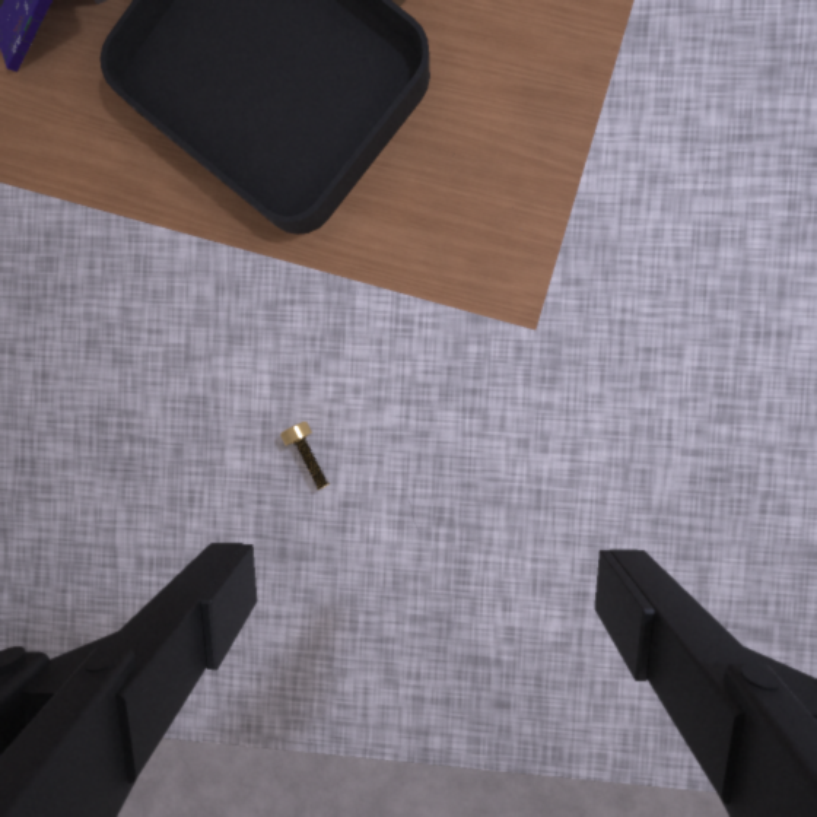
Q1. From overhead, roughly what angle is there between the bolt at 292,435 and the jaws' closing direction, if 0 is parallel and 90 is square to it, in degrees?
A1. 62°

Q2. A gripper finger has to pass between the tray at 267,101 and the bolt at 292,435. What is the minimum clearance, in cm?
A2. 12.3 cm

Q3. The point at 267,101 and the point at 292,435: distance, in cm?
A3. 21.7 cm

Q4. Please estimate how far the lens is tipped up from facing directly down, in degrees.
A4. 4°

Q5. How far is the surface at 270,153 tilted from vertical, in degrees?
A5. 90°

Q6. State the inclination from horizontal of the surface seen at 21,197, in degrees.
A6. 0°

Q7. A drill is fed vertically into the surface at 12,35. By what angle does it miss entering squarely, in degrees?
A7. 31°

